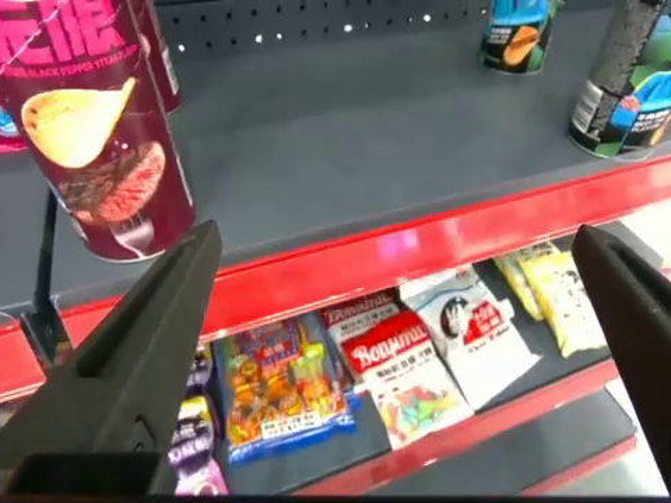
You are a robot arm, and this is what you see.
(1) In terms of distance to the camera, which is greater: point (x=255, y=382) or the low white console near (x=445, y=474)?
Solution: No low white console in view
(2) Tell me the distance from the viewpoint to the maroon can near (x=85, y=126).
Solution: 7.9 inches
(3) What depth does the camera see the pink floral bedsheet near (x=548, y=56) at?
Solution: Pink floral bedsheet not visible
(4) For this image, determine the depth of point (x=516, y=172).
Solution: 12.1 inches
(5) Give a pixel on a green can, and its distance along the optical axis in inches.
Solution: (x=632, y=84), 11.7 inches
